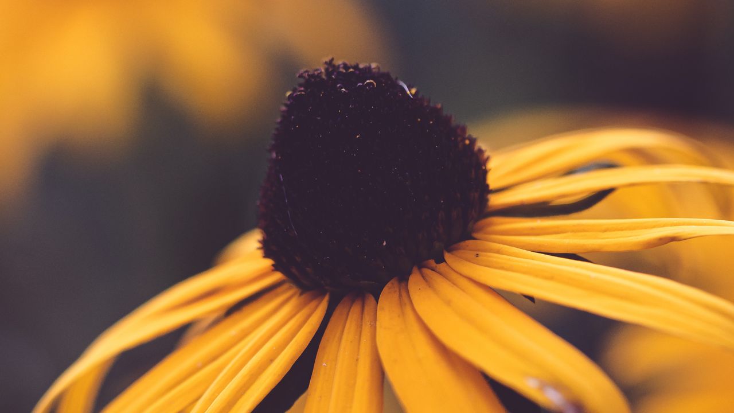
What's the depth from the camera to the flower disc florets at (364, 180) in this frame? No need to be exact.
6cm from the camera.
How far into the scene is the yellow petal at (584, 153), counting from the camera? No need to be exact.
Close to 7cm.
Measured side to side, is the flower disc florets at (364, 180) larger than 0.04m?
No.
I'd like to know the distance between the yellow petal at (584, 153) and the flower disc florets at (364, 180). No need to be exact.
About 2cm, straight-line.
